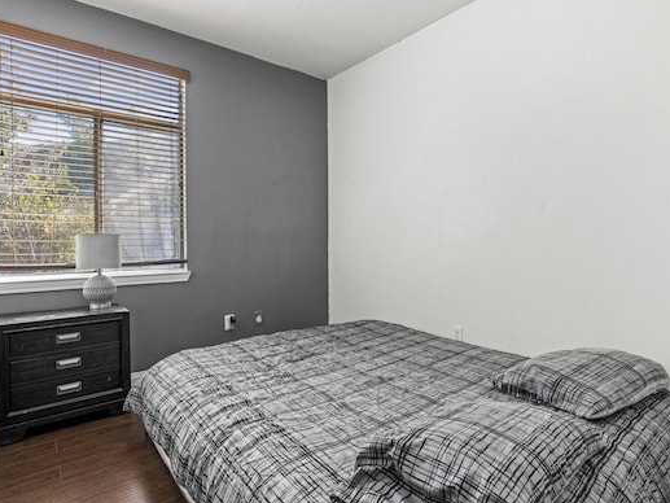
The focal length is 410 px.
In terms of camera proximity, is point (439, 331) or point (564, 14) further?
point (439, 331)

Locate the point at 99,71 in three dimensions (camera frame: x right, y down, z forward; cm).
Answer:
(-166, -126, 292)

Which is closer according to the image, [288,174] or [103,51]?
[103,51]

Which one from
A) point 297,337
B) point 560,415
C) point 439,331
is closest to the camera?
point 560,415

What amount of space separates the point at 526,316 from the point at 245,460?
196 centimetres

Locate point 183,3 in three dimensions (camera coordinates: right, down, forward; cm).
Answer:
(-103, -168, 279)

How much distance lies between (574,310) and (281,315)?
2431 millimetres

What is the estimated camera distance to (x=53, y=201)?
2768mm

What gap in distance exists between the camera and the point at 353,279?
12.9 feet

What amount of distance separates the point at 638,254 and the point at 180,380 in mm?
2330

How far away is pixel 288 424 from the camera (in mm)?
1478

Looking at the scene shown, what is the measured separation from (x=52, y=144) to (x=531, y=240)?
3.15m

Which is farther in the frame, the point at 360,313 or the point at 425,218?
the point at 360,313

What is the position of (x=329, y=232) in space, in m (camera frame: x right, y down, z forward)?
(-0.05, -0.19, 4.19)

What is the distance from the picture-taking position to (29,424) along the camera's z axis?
2.33 m

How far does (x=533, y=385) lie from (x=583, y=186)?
1278 millimetres

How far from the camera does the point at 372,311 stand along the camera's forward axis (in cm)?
373

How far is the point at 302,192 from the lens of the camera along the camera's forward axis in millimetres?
3984

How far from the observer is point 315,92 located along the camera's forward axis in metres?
4.06

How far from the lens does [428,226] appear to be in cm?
317

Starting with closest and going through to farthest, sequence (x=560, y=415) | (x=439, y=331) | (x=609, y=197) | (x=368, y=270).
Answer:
(x=560, y=415) → (x=609, y=197) → (x=439, y=331) → (x=368, y=270)

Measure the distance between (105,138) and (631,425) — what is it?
3382mm

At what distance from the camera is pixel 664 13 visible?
193 cm
